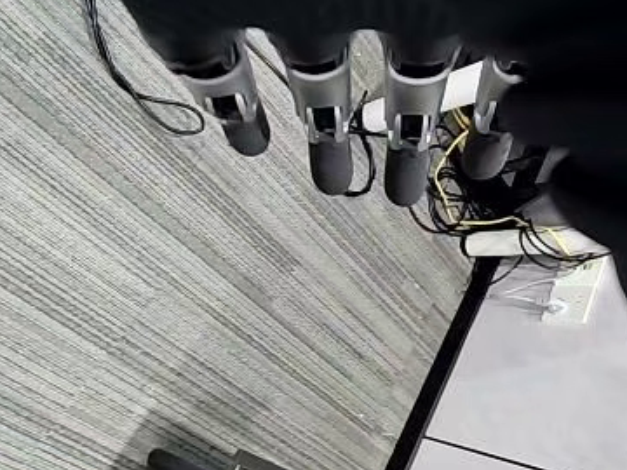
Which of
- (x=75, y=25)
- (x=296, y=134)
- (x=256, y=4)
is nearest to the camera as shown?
(x=256, y=4)

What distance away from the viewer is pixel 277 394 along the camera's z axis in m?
0.860

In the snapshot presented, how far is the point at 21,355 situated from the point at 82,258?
0.127 meters

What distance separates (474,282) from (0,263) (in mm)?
802

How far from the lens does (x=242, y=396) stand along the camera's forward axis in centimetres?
82.4

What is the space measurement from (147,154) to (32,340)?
10.33 inches

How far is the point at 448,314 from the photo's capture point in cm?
110.9

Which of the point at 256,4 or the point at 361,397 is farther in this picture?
the point at 361,397

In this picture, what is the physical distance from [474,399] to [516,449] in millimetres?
118

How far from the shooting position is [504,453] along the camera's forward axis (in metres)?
0.808

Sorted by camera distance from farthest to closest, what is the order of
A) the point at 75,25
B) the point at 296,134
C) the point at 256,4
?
the point at 296,134
the point at 75,25
the point at 256,4

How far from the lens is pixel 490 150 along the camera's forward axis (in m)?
0.175

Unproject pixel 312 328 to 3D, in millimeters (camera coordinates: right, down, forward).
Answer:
(0, 156, 902)

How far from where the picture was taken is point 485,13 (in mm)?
57

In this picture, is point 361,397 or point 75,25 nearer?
point 75,25

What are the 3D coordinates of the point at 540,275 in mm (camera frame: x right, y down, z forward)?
(427, 77, 971)

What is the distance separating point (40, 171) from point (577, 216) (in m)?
0.707

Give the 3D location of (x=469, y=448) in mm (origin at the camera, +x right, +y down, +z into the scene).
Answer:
(255, 351, 851)

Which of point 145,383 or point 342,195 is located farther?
point 342,195

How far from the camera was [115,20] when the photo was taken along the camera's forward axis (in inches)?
28.69

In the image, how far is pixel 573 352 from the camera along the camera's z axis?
33.07 inches

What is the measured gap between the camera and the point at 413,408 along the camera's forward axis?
103.0 cm

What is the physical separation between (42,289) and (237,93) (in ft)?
2.045
